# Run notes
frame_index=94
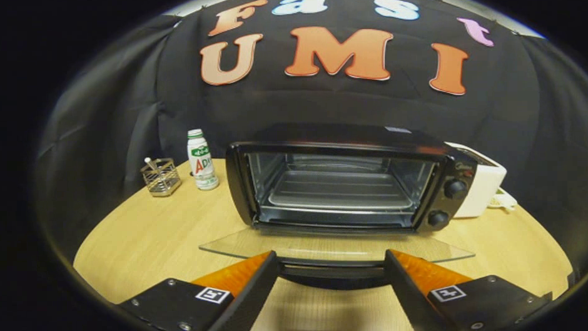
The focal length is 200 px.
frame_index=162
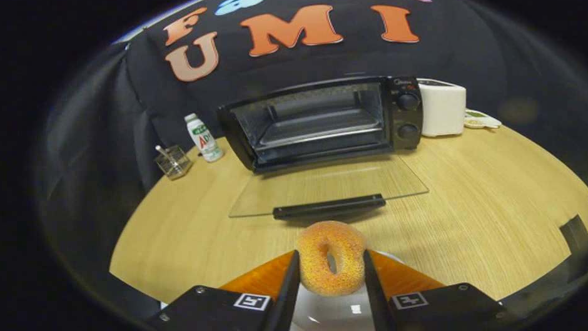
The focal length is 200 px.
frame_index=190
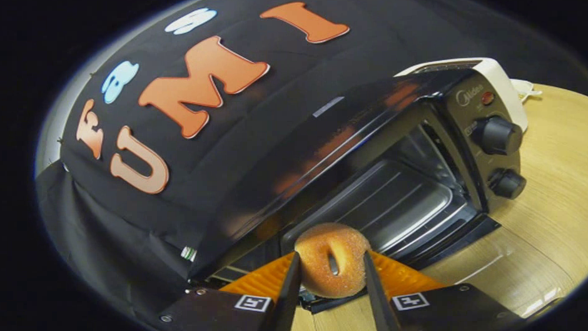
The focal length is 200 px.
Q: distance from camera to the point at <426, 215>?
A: 15.1 cm
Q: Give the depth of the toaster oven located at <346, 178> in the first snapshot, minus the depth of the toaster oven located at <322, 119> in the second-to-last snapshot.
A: -6.5 cm
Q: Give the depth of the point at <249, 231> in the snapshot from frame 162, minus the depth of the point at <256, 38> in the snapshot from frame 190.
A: -24.9 cm
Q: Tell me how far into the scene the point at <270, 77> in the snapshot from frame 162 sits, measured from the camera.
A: 85.1 cm
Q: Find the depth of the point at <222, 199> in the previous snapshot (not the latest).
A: 39.3 cm
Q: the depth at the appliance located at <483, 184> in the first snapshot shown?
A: 26.0 cm
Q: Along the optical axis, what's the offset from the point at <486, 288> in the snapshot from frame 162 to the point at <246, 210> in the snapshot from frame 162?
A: 24.3 cm
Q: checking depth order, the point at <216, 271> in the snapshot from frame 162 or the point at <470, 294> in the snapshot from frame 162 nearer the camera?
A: The point at <470, 294> in the snapshot from frame 162
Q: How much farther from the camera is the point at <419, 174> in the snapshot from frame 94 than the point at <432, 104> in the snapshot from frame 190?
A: 17.7 cm
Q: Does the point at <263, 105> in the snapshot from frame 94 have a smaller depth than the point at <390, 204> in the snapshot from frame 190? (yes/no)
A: No
